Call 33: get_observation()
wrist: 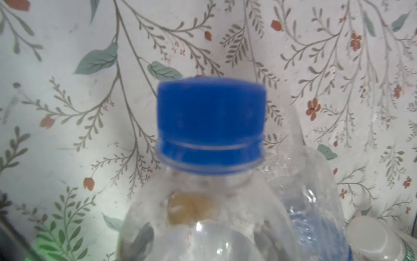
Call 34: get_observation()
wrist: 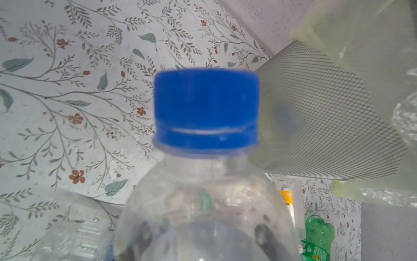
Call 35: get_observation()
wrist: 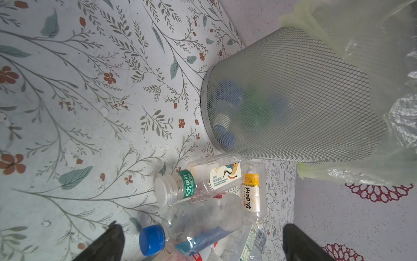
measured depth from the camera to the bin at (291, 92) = 234 mm
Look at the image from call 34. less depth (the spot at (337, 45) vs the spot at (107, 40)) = The spot at (337, 45)
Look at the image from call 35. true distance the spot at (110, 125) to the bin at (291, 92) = 243 mm
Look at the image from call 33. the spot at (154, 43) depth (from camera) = 118 mm
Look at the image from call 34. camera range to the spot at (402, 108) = 130 mm
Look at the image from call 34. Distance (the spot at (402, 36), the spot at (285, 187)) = 322 mm
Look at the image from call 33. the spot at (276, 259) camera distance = 71 mm
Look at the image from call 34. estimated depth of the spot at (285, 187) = 390 mm
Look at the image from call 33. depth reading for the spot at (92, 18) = 106 mm
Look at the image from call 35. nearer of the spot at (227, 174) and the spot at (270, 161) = The spot at (227, 174)
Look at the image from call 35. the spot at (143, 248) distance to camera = 202 mm
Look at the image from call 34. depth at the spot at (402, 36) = 131 mm
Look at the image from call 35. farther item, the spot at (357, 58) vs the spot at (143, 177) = The spot at (143, 177)
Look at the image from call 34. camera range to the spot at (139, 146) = 275 mm
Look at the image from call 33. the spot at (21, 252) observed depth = 96 mm
